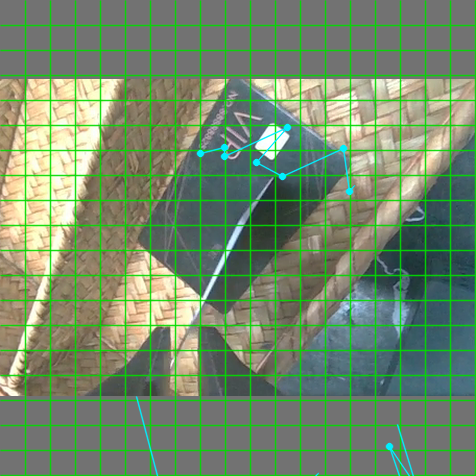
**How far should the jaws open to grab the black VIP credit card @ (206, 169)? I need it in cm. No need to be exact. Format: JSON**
{"answer_cm": 5}

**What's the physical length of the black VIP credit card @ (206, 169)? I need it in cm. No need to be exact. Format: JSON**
{"answer_cm": 8}

